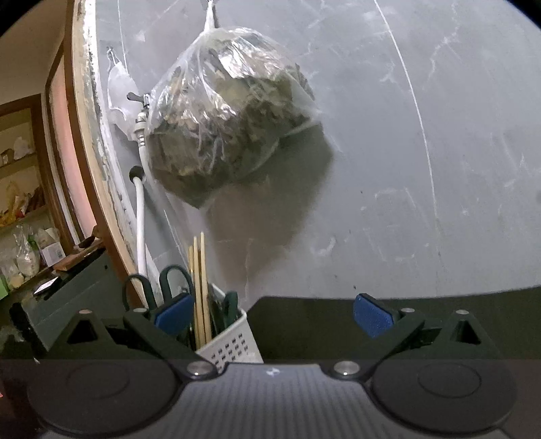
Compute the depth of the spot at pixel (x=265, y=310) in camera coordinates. approx. 0.500 m
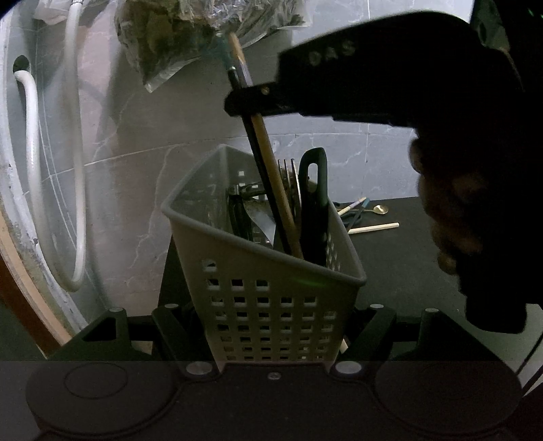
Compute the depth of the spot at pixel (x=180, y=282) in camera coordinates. approx. 0.299 m
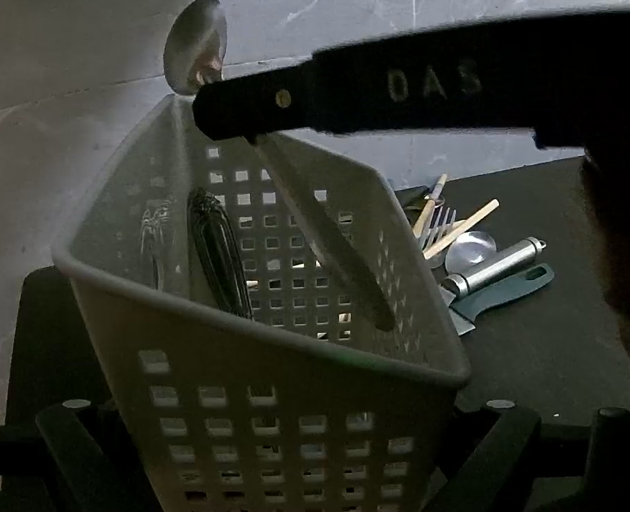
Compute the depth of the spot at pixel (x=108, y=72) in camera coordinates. approx. 0.353 m
